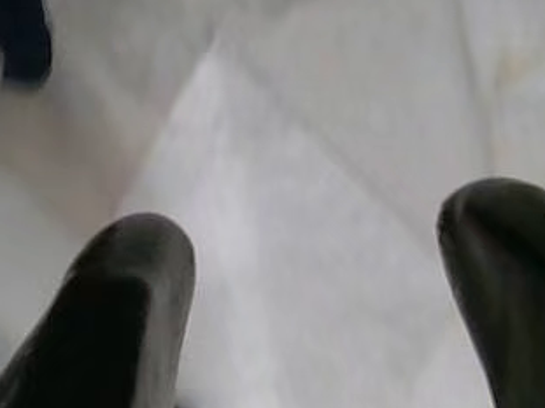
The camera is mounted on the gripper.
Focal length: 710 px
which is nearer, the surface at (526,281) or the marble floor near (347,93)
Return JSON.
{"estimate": "surface at (526,281)"}
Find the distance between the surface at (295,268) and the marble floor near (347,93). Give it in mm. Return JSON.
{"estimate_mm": 172}
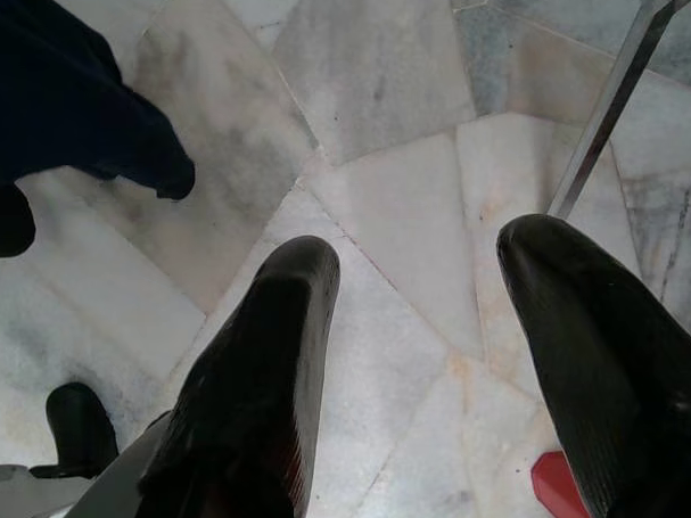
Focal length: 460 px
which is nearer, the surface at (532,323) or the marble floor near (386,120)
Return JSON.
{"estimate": "surface at (532,323)"}
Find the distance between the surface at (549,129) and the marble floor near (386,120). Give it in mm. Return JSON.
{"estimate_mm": 238}
